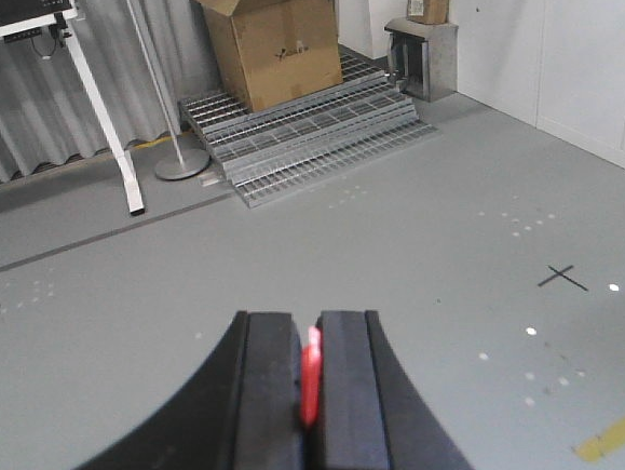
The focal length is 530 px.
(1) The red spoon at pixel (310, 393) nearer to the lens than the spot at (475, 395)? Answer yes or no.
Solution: yes
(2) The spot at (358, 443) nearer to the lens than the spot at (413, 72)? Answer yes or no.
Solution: yes
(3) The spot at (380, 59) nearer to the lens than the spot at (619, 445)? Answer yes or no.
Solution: no
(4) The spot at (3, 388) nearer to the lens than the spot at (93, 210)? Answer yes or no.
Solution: yes
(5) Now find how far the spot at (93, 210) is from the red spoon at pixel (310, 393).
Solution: 2.46 metres or so.
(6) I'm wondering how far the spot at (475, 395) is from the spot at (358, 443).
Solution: Around 1.34 metres, point to point.
